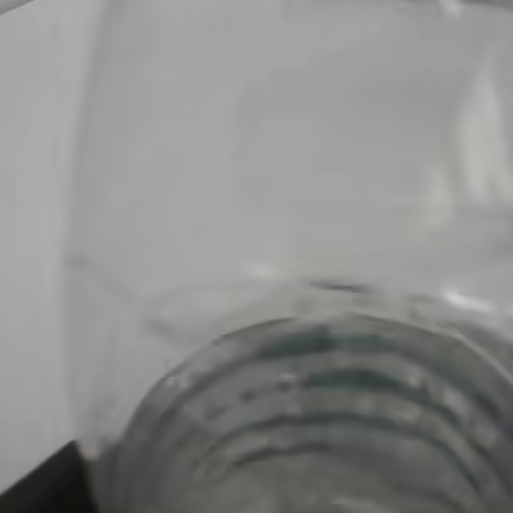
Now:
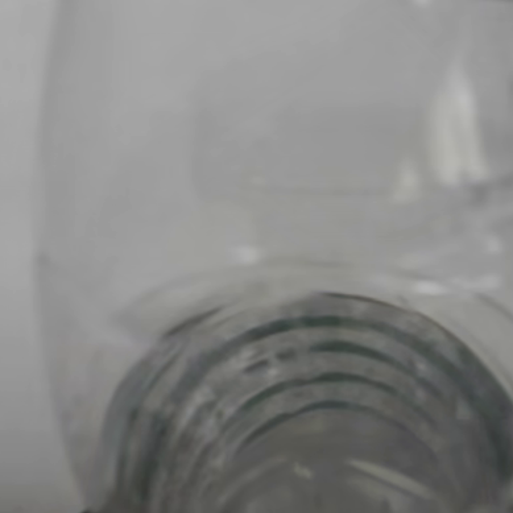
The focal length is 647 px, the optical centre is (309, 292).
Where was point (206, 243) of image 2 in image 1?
[268, 249]
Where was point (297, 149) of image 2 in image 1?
[358, 160]
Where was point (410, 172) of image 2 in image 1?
[473, 185]
